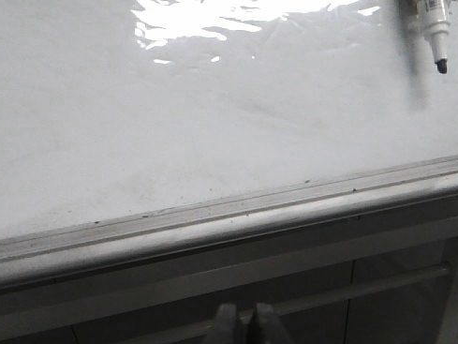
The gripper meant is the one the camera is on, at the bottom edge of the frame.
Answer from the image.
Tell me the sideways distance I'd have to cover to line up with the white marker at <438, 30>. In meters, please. 0.114 m to the right
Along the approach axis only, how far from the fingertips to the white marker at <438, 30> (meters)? 0.186 m
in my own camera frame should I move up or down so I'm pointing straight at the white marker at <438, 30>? Up
